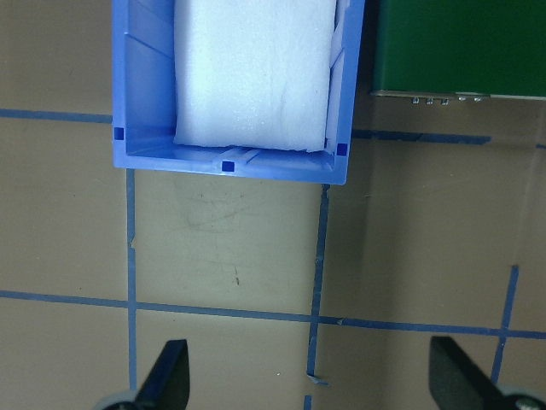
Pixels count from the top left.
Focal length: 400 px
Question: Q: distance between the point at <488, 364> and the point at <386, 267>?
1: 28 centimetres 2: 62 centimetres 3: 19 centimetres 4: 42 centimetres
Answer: 3

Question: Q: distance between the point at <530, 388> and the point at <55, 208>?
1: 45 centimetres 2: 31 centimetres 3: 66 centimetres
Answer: 3

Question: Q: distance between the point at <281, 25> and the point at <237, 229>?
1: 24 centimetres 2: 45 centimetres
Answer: 1

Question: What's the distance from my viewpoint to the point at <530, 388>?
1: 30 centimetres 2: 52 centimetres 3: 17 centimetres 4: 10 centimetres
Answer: 2

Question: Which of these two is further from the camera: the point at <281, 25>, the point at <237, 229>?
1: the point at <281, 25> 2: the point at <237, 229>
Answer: 2

